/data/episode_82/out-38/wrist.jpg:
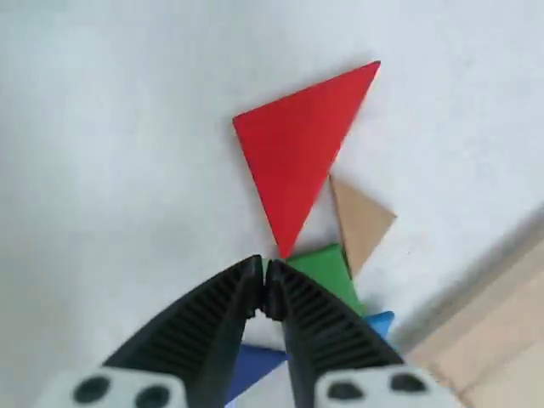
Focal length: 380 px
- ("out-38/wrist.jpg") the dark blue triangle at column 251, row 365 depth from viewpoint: 182 mm
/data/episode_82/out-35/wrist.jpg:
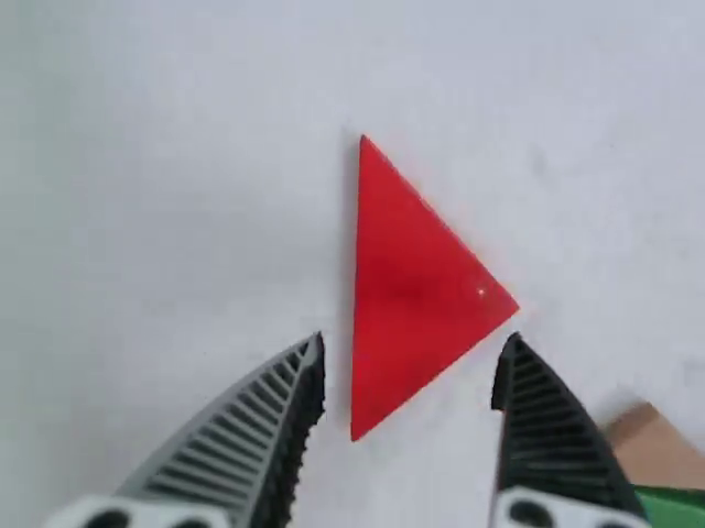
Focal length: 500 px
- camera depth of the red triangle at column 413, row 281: 160 mm
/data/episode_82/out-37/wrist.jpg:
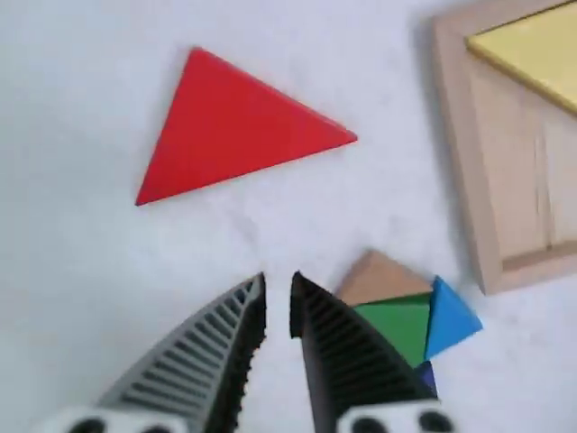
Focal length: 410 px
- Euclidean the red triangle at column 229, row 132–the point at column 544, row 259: 165 mm
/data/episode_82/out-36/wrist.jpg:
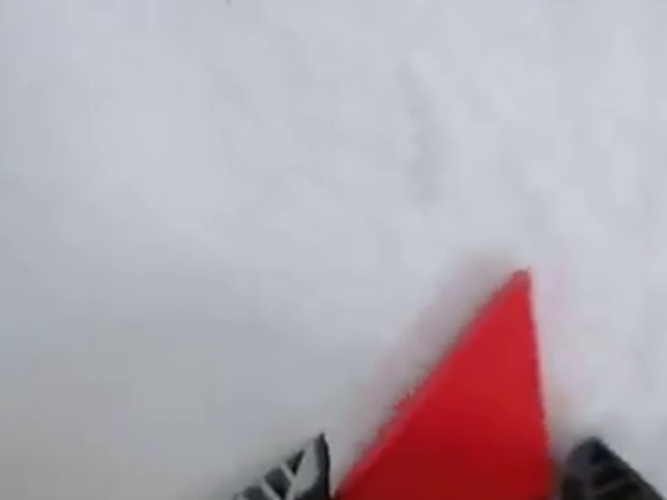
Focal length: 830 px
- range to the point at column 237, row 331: 119 mm
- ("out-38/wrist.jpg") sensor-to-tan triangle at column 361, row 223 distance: 172 mm
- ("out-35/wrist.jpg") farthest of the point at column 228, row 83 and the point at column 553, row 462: The point at column 228, row 83
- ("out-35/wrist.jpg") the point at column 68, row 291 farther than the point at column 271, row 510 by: 87 mm
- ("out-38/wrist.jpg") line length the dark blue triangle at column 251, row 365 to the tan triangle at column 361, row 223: 85 mm
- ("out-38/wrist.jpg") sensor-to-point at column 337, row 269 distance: 170 mm
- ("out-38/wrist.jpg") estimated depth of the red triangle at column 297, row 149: 168 mm
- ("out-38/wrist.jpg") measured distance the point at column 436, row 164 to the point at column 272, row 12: 97 mm
